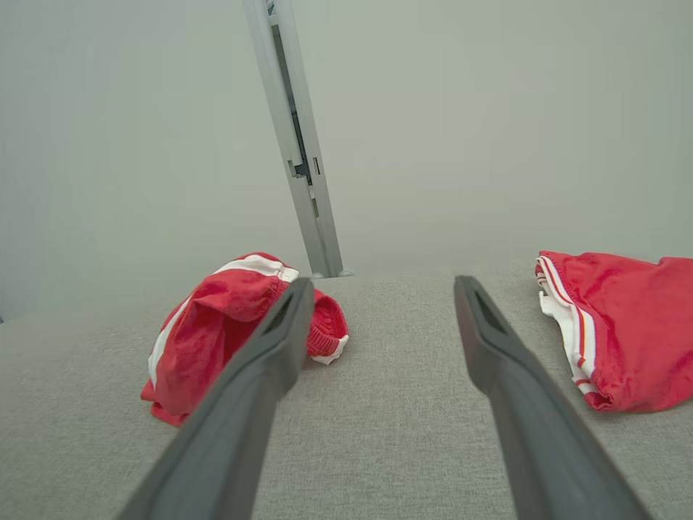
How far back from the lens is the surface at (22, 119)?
31.3 in.

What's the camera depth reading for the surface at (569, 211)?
27.8 in.

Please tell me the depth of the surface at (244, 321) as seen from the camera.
10.7 in.

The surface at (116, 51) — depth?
27.8 in.

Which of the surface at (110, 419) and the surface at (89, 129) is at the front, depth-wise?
The surface at (110, 419).

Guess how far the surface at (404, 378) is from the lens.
11.8 in.

